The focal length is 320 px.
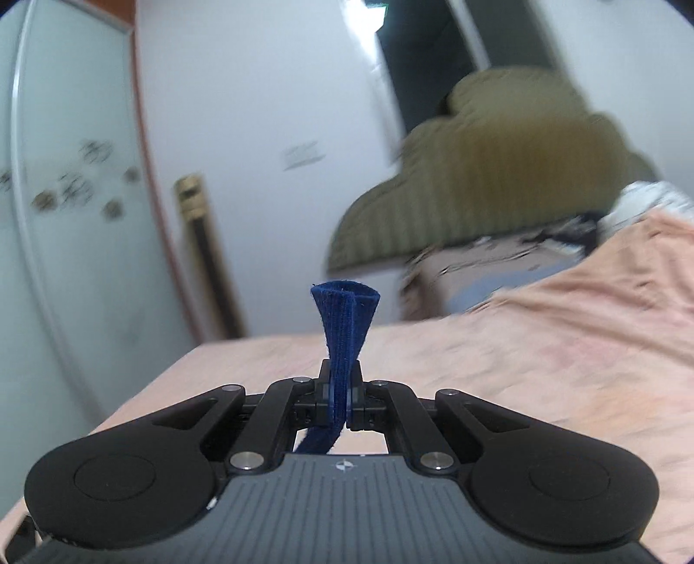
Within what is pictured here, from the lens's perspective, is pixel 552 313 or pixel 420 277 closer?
pixel 552 313

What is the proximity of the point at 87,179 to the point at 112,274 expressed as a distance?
0.401 m

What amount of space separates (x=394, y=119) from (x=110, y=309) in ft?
4.654

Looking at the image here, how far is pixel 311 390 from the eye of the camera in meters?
0.100

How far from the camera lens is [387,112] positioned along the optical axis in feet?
4.196

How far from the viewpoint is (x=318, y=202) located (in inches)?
54.64

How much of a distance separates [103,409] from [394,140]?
1571 mm

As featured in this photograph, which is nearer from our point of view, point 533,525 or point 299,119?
point 533,525

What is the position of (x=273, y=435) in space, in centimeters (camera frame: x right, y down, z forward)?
(-1.5, 3.2, 6.5)

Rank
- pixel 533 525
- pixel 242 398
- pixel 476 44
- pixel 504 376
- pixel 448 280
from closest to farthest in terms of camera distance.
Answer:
pixel 533 525, pixel 242 398, pixel 504 376, pixel 448 280, pixel 476 44

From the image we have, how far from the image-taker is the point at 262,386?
55.1 cm

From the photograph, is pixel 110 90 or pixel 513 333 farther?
pixel 110 90

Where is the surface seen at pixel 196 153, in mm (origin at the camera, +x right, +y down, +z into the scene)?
(-705, -662, 1349)

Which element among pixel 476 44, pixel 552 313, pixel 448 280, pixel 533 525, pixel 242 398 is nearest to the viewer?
pixel 533 525

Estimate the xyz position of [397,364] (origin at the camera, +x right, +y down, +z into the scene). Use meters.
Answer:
(0.091, 0.122, 0.518)

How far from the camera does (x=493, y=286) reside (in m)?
0.804

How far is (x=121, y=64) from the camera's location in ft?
3.491

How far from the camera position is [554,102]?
1118 mm

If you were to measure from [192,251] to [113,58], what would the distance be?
3.853 feet

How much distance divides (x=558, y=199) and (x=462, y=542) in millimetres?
1653

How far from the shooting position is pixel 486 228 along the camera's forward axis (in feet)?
4.347

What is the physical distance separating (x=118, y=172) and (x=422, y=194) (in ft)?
4.445

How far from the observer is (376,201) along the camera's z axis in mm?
1335
